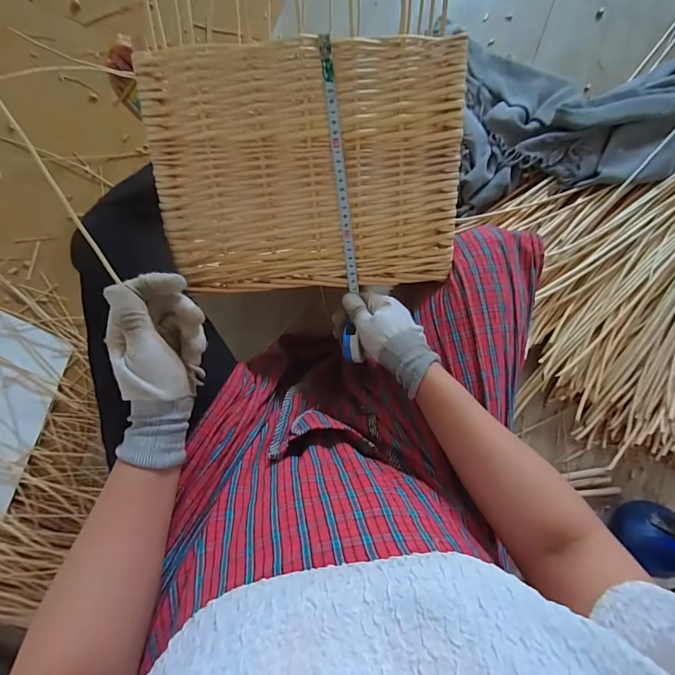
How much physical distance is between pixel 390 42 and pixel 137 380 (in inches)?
16.58

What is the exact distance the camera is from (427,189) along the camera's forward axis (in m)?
0.46

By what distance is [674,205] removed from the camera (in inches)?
33.38

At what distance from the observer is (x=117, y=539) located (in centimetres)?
31.5

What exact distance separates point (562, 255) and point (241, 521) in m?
0.81

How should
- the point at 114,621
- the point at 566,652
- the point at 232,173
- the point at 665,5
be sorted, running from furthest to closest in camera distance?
the point at 665,5 → the point at 232,173 → the point at 114,621 → the point at 566,652

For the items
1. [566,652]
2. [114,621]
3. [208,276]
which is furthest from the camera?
[208,276]

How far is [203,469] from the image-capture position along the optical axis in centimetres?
39.8

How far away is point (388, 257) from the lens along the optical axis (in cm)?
48.5

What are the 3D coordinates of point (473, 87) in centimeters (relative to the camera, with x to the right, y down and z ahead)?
(30.6, -56.2, 86.6)

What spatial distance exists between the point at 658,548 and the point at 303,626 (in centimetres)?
87.5

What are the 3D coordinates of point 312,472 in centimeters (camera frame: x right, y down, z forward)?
(-2.5, 13.5, 38.5)

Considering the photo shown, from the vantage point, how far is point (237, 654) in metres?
0.19

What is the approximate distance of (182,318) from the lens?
1.187ft

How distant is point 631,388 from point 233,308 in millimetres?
854

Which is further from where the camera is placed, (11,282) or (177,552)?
(11,282)

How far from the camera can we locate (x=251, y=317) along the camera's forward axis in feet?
2.58

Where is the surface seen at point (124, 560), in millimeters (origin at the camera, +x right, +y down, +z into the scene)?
(-175, 184, 316)

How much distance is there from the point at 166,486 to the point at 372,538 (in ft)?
0.62

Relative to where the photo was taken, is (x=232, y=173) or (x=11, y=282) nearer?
(x=232, y=173)

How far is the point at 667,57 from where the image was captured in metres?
0.91

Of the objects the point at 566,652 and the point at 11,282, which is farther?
the point at 11,282

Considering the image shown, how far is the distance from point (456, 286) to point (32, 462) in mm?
807
